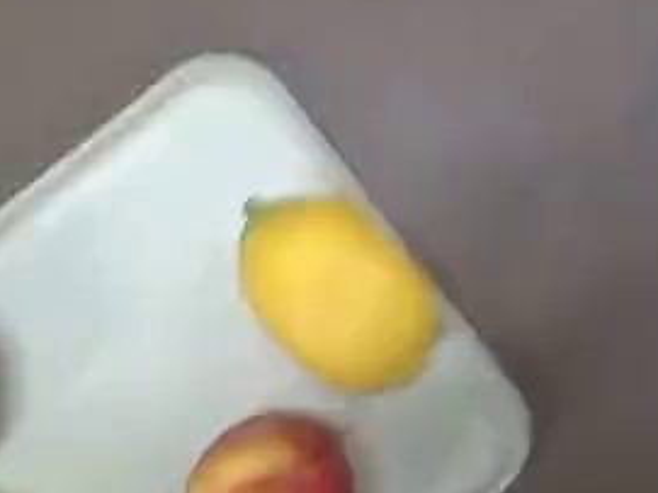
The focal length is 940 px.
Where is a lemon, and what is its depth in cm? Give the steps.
Pixel: (338, 292)
Edges: (251, 205), (418, 372)
Size in the image = √((418 − 251)² + (372 − 205)²) = 236 px
Real size ≈ 9.1 cm
Depth = focal length × real size / size in the image = 940 × 9.1 / 236 = 36.2 cm
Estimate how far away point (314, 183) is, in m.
0.393
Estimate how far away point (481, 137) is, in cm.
39.7
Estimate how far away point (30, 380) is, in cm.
39.8
